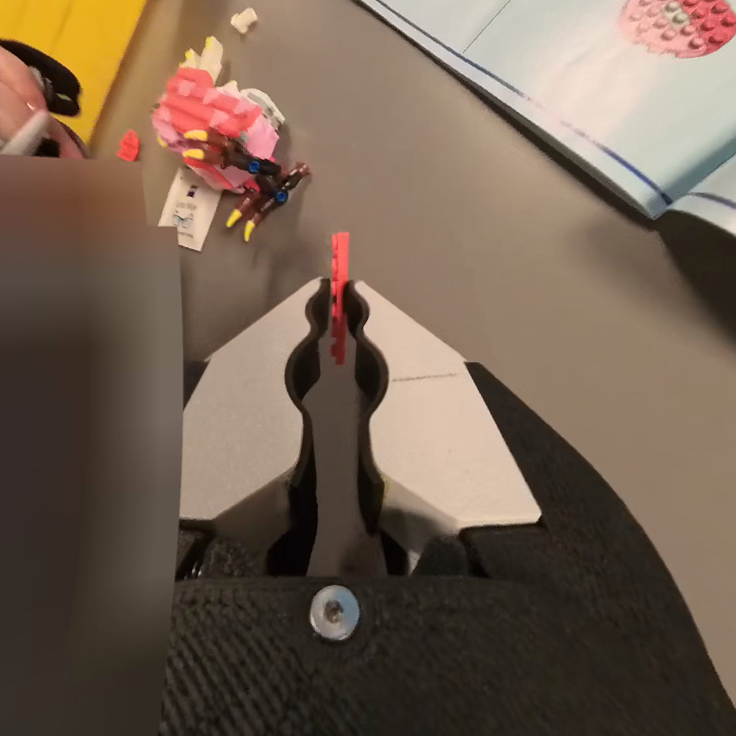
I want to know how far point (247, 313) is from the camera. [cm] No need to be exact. 21 centimetres
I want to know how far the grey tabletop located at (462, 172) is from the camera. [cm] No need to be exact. 15 centimetres
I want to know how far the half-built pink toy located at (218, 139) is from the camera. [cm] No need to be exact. 17 centimetres
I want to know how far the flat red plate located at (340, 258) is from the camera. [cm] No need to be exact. 14 centimetres
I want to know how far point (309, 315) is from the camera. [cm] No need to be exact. 12 centimetres
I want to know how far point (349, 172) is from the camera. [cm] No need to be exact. 18 centimetres
